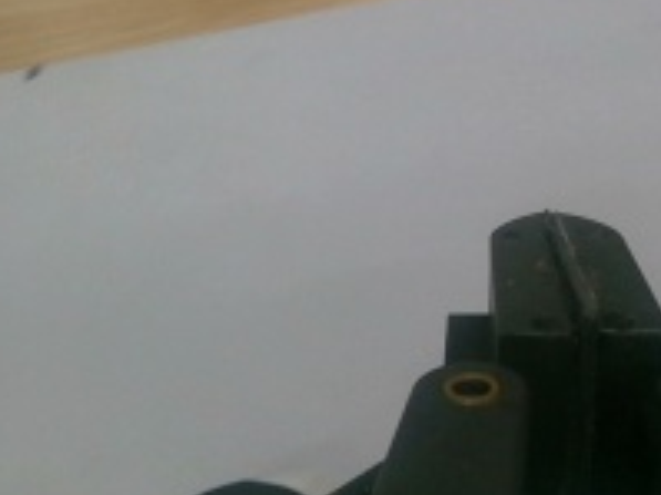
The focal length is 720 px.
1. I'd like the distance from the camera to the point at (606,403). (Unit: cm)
7.8 centimetres from the camera.
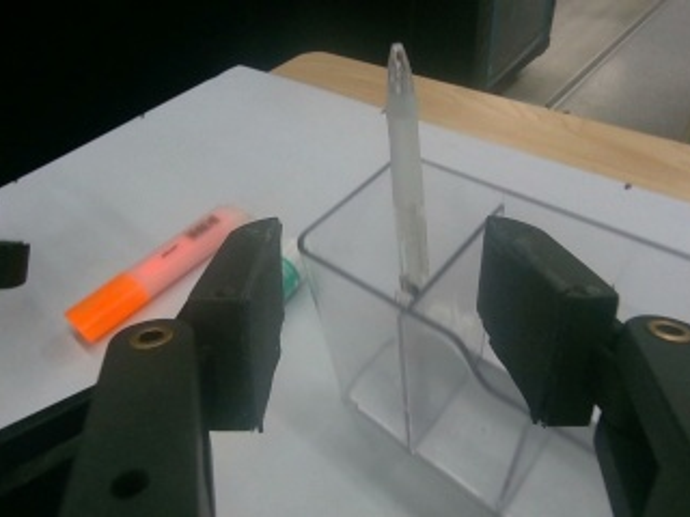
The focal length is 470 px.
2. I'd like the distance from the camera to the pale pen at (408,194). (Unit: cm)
17.1 centimetres from the camera.
